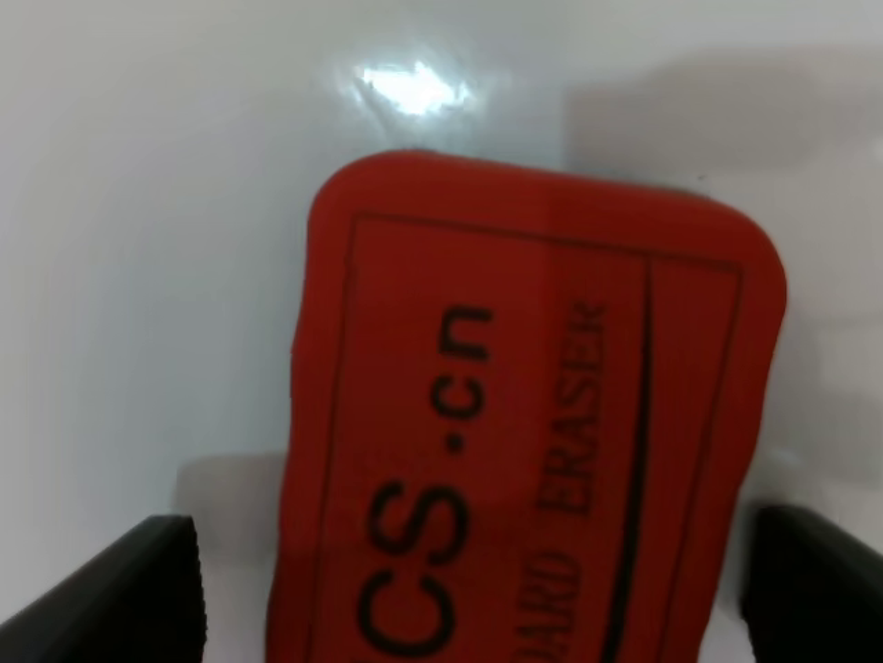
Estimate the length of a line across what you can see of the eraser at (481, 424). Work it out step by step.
Physical size: about 5.5 cm
Edges: (293, 401), (751, 459)
Size in the image = sqrt((751 - 293)^2 + (459 - 401)^2) = 462 px
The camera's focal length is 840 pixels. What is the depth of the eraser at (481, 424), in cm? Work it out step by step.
Distance = focal length * physical size / size in the image = 840 * 5.5 / 462 = 10.0 cm
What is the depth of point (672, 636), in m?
0.104
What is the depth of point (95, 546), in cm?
13.8
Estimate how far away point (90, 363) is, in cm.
13.0
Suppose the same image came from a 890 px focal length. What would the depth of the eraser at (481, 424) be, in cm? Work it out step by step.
Distance = focal length * physical size / size in the image = 890 * 5.5 / 462 = 10.6 cm
